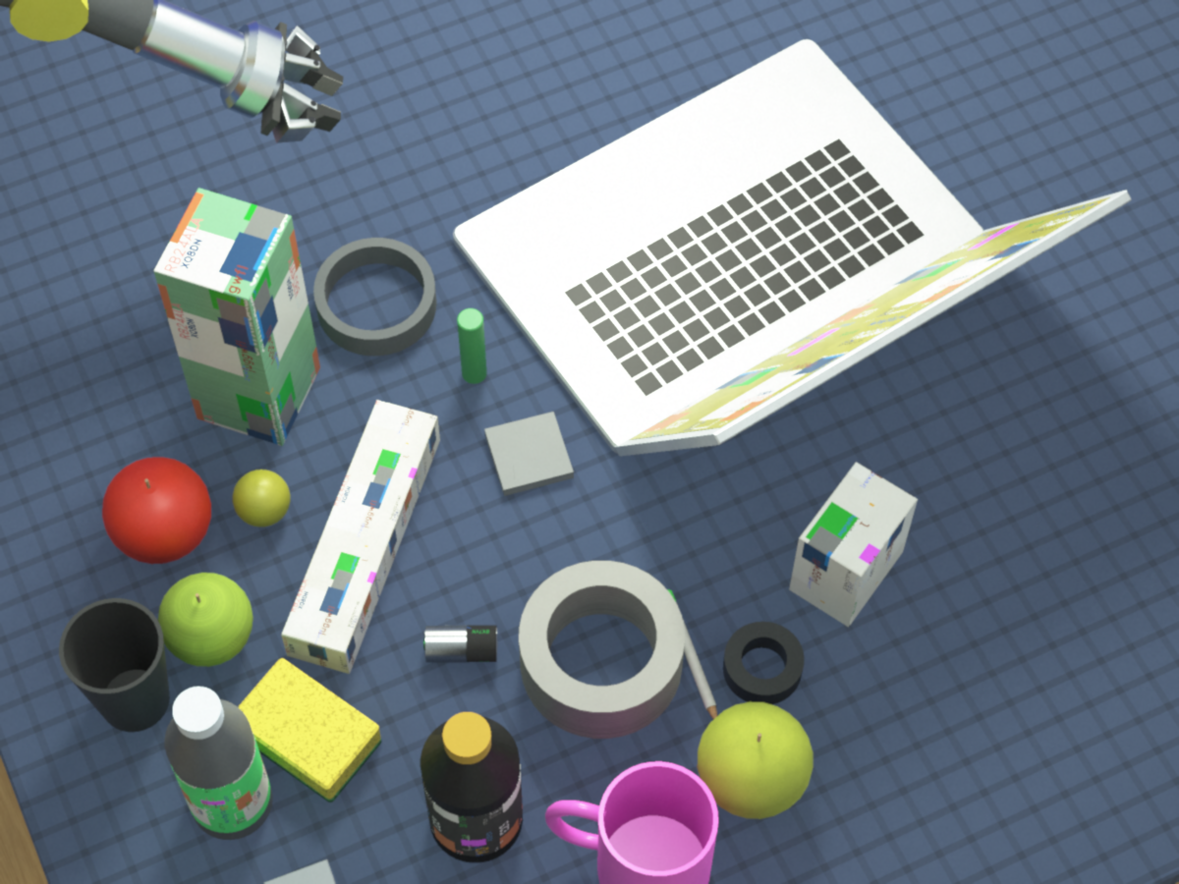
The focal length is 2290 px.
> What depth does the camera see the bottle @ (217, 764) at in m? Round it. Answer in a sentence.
The photo places the bottle @ (217, 764) at a depth of 1.4 m.
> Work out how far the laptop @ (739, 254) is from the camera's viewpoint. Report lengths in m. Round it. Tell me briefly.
The scene depth at the laptop @ (739, 254) is 1.8 m.
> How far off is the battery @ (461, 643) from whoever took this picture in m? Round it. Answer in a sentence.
Relative to the camera, the battery @ (461, 643) sits at a depth of 1.6 m.
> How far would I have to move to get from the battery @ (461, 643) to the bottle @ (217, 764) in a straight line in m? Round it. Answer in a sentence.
Measured point to point, the battery @ (461, 643) and the bottle @ (217, 764) are 0.2 m apart.
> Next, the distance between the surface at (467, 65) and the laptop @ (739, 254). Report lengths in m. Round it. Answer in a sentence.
The distance from the surface at (467, 65) to the laptop @ (739, 254) is 0.3 m.
